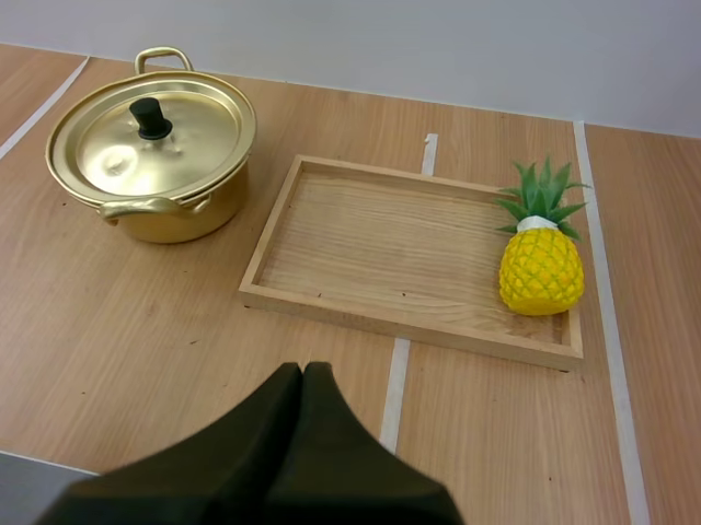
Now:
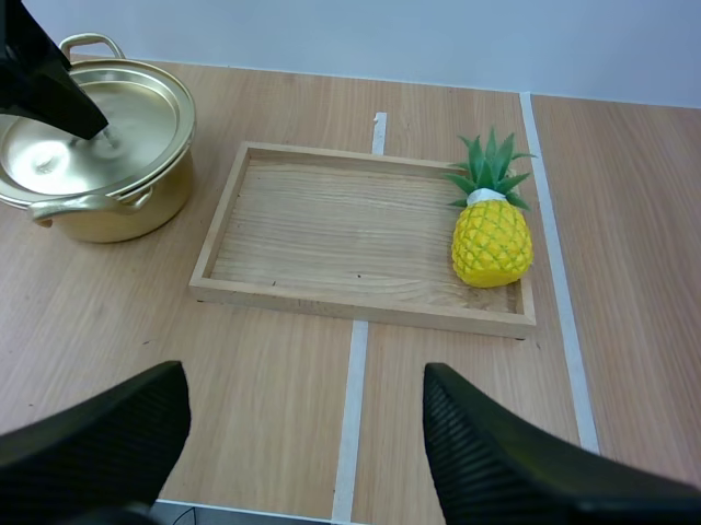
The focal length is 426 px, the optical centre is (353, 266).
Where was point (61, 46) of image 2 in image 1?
[138, 58]
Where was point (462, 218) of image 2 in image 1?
[512, 244]
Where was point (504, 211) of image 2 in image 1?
[556, 240]
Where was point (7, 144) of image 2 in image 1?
[83, 146]
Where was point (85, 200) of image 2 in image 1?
[152, 203]
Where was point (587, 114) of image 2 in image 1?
[643, 146]
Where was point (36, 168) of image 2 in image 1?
[108, 170]
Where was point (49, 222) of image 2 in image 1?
[116, 221]
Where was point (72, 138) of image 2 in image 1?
[141, 142]
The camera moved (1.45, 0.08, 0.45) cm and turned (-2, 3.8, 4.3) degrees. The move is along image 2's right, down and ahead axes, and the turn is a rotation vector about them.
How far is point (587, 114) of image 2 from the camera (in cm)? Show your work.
Match in image 1: (643, 146)
Lens distortion: small
Corrected for the turn = (643, 146) rotated by (2, -3.8, -4.3) degrees = (596, 115)
Disparity in x = 596 − 587 = 9 px, too small to triangulate
Depth by eye ≈ 47.4 cm
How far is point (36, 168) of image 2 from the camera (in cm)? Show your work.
Match in image 1: (108, 170)
Lens distortion: small
Corrected for the turn = (108, 170) rotated by (2, -3.8, -4.3) degrees = (59, 171)
Disparity in x = 59 − 36 = 23 px
Pixels from centre = 59 − 353 = -294 px
Depth = (focal length × move right − pixels from centre × move ahead) ÷ disparity = (426 × 1.45 − (-294) × 0.45) ÷ 23 = (617.7 − (-132.3)) ÷ 23 = 750 ÷ 23 = 32.6 cm
